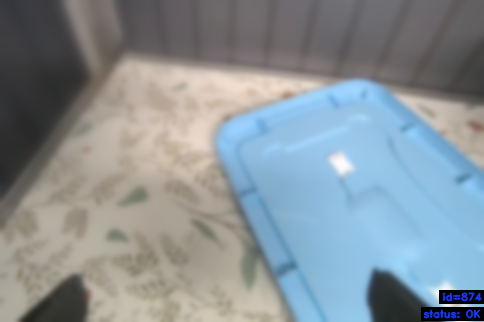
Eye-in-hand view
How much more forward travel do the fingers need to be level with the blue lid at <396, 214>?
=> 152 millimetres
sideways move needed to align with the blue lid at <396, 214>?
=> right 166 millimetres
